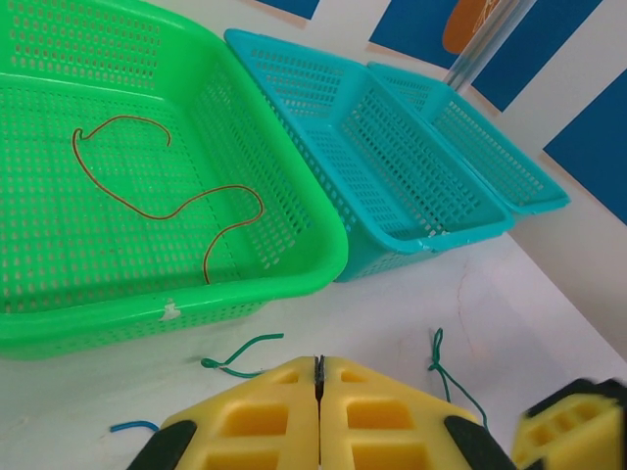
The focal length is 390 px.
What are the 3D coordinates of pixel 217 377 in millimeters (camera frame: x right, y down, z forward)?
(-70, 105, 281)

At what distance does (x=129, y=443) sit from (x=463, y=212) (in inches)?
17.07

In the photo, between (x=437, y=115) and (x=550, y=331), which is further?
(x=437, y=115)

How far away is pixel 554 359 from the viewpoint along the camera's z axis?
0.494 metres

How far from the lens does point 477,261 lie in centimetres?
57.2

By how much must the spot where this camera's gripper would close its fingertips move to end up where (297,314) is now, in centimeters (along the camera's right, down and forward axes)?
(-1.7, 3.9, 25.9)

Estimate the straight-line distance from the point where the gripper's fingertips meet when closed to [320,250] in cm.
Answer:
20.0

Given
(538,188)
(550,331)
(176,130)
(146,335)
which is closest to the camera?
(146,335)

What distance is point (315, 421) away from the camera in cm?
6.4

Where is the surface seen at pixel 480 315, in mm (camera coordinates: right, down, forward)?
(210, 102, 483)

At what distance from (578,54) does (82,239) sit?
31.45 inches

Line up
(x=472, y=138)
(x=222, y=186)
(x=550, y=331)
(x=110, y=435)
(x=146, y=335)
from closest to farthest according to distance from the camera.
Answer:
(x=110, y=435), (x=146, y=335), (x=222, y=186), (x=550, y=331), (x=472, y=138)

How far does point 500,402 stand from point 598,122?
526 mm

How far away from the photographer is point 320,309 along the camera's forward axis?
1.211 feet

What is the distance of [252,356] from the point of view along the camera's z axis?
0.304 m

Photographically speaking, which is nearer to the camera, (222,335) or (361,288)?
(222,335)

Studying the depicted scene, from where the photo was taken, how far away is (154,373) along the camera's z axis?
0.262 metres

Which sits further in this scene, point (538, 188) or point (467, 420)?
point (538, 188)

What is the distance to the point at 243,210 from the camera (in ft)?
1.230

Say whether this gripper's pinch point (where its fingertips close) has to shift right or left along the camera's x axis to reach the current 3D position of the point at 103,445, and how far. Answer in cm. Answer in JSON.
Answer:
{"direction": "left", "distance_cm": 12.5}

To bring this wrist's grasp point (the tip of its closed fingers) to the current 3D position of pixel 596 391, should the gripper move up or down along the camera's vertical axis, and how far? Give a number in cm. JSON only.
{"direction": "down", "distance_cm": 4.3}

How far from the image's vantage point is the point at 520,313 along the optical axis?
0.530 meters

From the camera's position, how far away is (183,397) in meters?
0.261

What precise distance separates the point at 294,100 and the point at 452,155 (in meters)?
0.239

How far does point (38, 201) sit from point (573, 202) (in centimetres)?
77.6

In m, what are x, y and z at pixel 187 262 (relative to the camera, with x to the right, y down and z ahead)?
(-0.108, 0.024, 0.328)

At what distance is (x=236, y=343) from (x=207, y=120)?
25.4 cm
